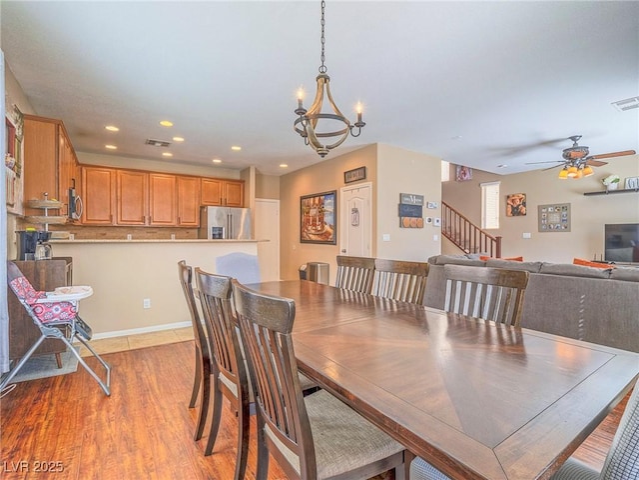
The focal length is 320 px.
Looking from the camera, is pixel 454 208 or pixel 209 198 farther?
pixel 454 208

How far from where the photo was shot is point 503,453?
0.64m

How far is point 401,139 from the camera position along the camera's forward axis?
4.71 meters

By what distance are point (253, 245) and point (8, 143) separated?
2.87 meters

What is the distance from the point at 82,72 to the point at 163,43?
39.9 inches

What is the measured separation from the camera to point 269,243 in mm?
7383

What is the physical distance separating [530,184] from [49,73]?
8.21m

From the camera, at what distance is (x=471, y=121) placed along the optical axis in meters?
3.95

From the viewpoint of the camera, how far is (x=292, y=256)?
705cm

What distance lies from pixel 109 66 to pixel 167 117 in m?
1.15

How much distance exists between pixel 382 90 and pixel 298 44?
1.07 metres

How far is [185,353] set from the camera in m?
3.28

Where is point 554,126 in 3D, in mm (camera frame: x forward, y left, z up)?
(4125, -3038, 1464)

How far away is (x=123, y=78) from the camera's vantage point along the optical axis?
2883 mm

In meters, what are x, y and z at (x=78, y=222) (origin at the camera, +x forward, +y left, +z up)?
(5.04, 3.80, 0.28)

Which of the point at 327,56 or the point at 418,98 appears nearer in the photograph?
the point at 327,56

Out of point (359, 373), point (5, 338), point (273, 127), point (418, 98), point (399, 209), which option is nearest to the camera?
point (359, 373)

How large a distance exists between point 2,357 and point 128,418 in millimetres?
999

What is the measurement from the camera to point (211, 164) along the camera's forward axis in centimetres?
643

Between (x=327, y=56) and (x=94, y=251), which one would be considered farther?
(x=94, y=251)

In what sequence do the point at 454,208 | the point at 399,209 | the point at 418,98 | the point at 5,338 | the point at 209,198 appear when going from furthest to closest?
the point at 454,208, the point at 209,198, the point at 399,209, the point at 418,98, the point at 5,338

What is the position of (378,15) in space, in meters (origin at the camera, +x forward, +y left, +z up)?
(2.04, -0.38, 1.44)

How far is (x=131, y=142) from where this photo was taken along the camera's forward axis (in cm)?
488
